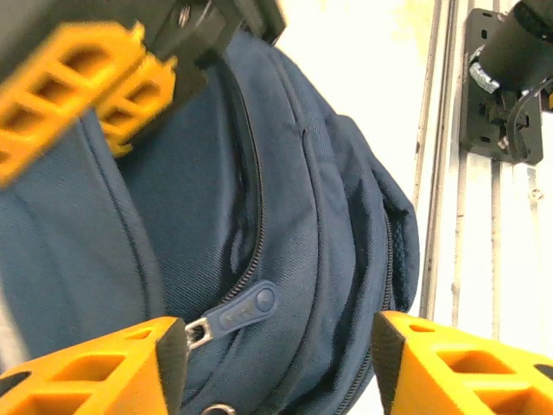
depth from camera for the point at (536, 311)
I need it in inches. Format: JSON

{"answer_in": 10}

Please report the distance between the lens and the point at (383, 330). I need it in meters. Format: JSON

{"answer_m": 0.08}

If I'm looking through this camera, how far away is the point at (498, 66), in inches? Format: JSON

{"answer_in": 11}

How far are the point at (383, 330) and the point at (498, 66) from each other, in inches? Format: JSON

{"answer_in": 12}

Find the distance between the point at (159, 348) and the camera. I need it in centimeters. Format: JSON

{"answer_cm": 8}

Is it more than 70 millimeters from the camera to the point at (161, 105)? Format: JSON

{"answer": true}

